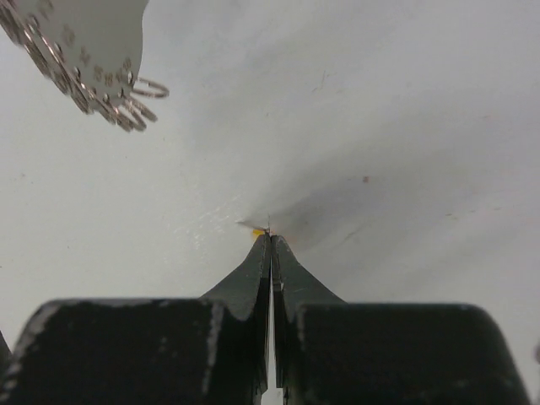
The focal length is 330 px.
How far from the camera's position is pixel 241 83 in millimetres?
213

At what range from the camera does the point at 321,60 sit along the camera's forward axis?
21.5cm

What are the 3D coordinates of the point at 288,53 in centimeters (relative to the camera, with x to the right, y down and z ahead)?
(1.0, -9.9, 21.5)

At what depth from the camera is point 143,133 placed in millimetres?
210

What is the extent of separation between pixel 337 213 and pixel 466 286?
0.096m

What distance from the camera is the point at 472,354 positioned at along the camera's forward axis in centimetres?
3.1

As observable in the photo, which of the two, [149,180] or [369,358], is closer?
[369,358]

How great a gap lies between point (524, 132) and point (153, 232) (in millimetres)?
251

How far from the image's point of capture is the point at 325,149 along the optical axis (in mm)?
213

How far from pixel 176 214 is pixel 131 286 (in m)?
0.054

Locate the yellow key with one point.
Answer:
[256, 232]

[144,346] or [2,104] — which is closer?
[144,346]

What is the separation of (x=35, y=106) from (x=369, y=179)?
0.723 feet

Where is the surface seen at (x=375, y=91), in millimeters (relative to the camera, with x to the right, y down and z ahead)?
(67, -74, 215)

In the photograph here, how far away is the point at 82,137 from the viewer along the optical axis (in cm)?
21.0

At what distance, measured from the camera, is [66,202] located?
20.9 cm

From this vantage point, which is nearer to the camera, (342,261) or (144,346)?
(144,346)

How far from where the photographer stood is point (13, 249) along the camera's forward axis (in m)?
0.208
